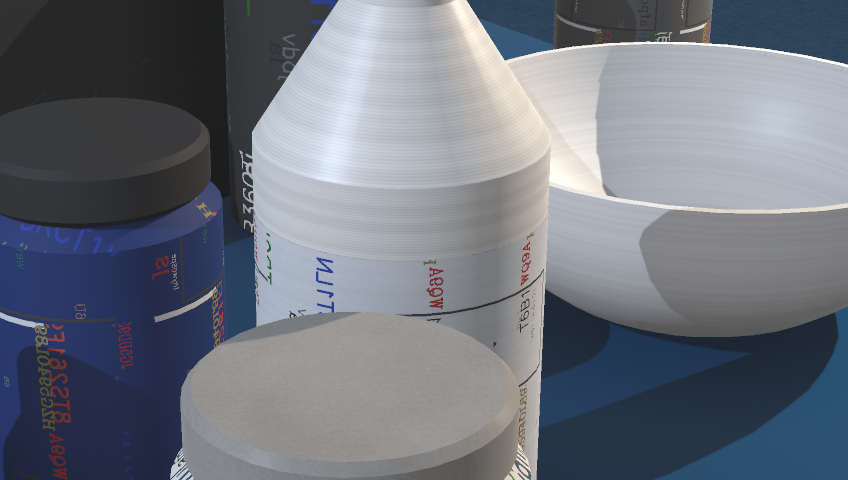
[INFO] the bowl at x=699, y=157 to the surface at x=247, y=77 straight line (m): 0.177
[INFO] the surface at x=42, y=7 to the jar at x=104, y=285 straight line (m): 0.174
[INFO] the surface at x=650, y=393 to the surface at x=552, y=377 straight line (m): 0.031
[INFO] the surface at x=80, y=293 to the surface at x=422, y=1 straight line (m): 0.121
